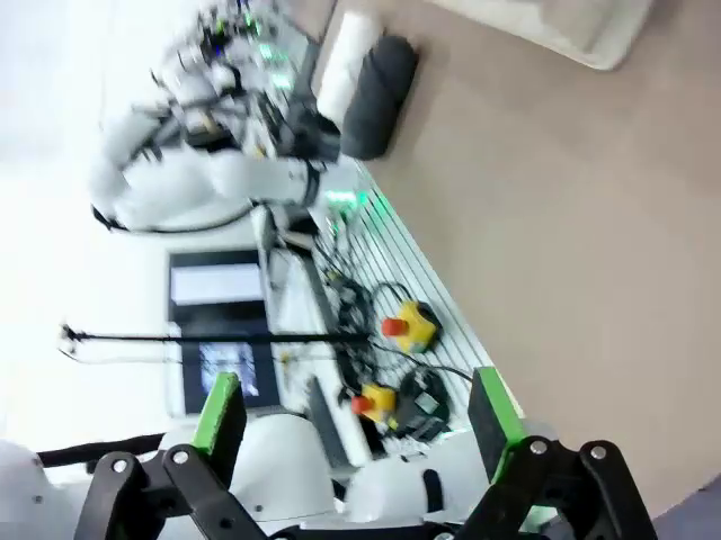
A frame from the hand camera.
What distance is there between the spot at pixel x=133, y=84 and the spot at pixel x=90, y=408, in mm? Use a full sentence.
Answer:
The Euclidean distance from the spot at pixel x=133, y=84 to the spot at pixel x=90, y=408 measures 3548 mm.
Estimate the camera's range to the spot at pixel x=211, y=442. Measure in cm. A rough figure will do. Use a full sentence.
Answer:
In this image, the depth of the spot at pixel x=211, y=442 is roughly 10 cm.
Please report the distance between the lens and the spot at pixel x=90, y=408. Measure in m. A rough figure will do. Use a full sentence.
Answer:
From the viewpoint of this photo, the spot at pixel x=90, y=408 is 2.21 m away.
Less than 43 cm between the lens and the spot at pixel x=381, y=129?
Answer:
No
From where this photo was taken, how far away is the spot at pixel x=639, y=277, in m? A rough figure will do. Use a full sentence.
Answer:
In this image, the depth of the spot at pixel x=639, y=277 is roughly 0.28 m.
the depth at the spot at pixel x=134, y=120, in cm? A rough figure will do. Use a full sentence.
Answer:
From the lens, the spot at pixel x=134, y=120 is about 90 cm away.
